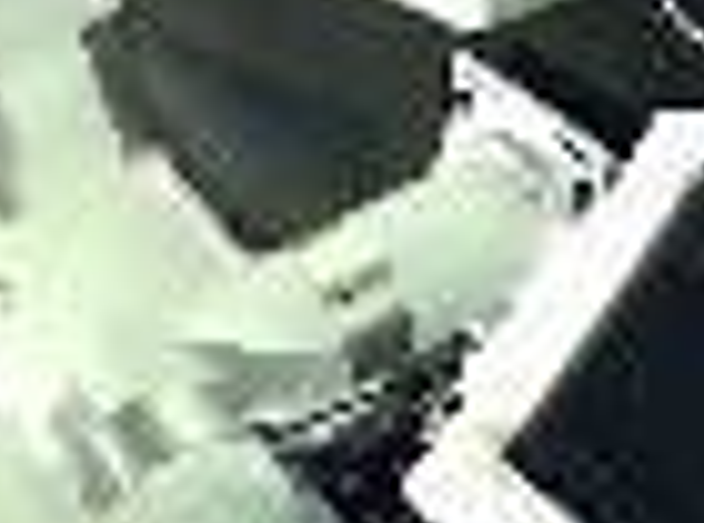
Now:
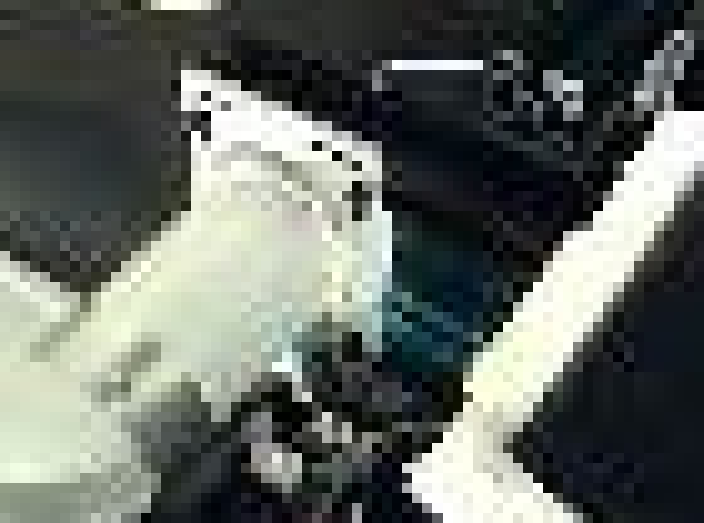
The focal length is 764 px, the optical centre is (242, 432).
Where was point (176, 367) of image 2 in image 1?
[396, 294]
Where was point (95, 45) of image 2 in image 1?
[358, 41]
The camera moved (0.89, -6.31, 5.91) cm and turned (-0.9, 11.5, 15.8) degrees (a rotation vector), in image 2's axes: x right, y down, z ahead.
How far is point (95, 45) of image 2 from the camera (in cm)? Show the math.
Same point in image 1: (358, 41)
Lens distortion: too large to triangulate
Estimated depth ≈ 163.4 cm
